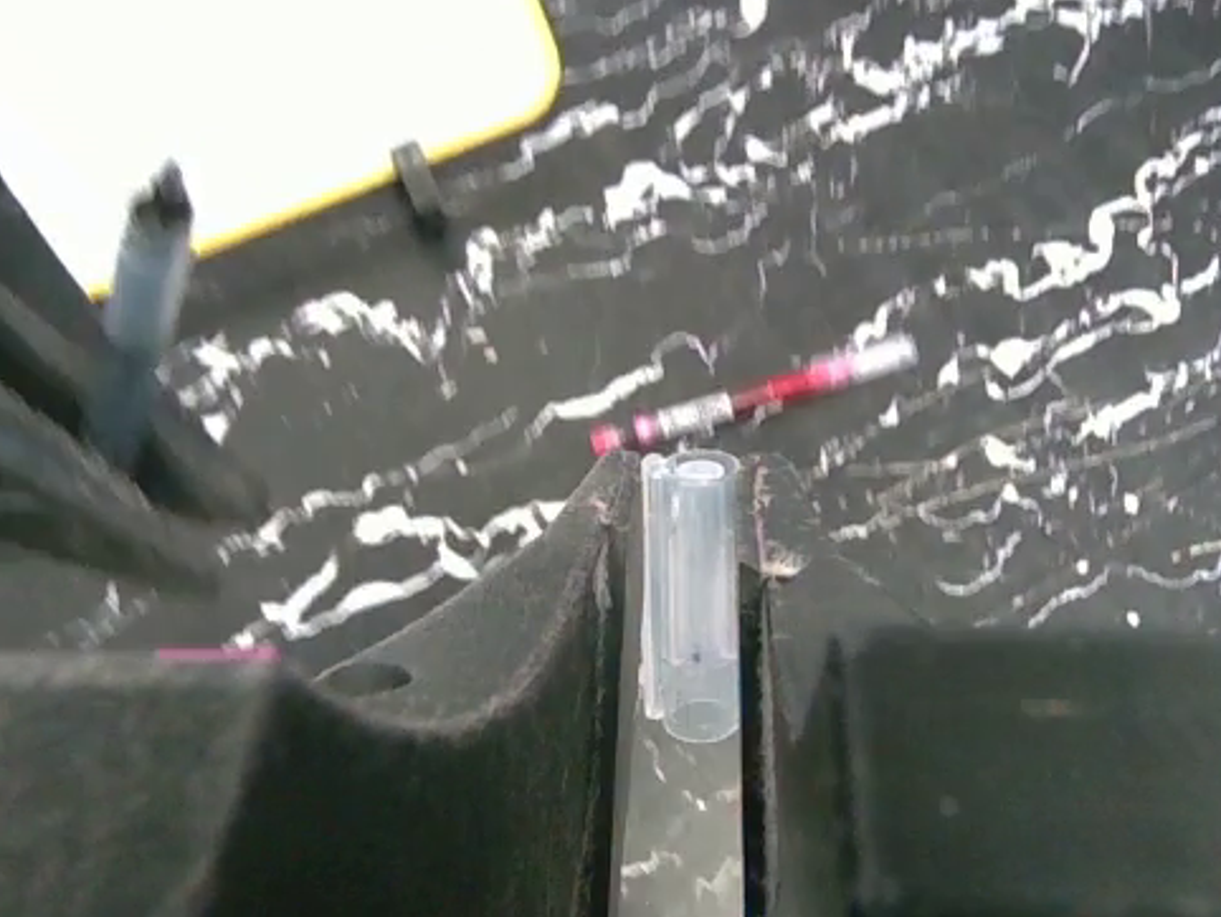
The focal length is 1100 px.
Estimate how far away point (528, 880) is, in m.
0.062
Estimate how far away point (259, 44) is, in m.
0.451
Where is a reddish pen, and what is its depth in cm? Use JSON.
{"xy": [885, 358], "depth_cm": 47.1}
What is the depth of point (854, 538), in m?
0.432
